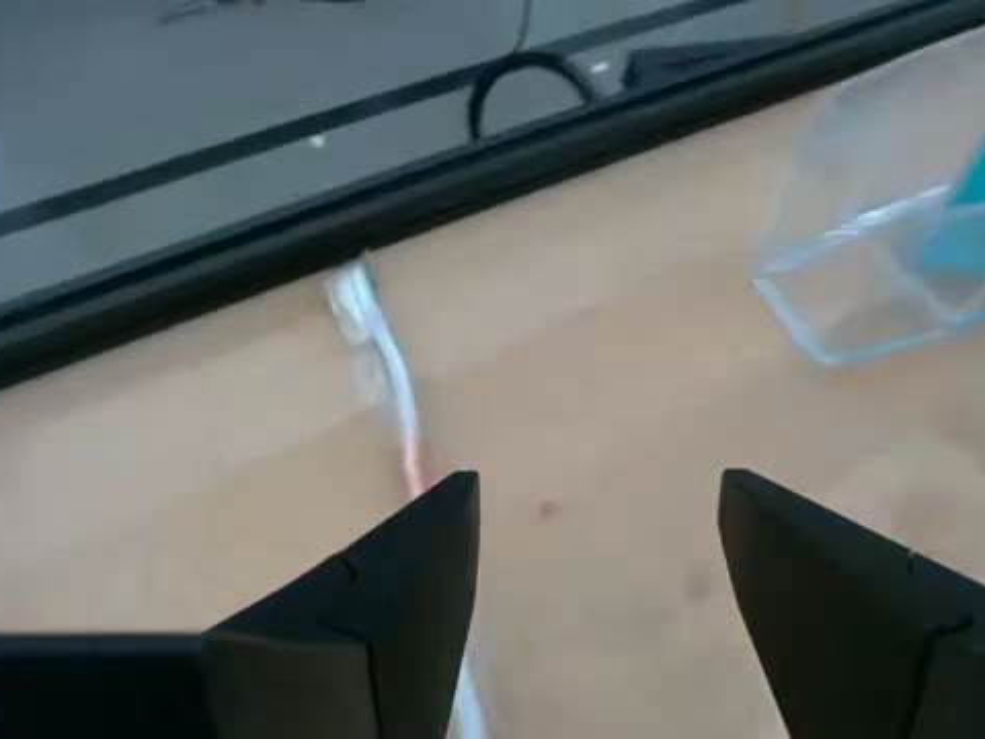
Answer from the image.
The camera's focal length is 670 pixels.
### Work out how far left or right the plastic-wrapped toothbrush at x=349, y=286 is from the claw. Use centimeters. Roughly is fine. Write numbers in words.
eight centimetres to the left

### With 30 centimetres more along my pointing direction, would I still be short of the plastic-wrapped toothbrush at x=349, y=286? (yes/no)
no

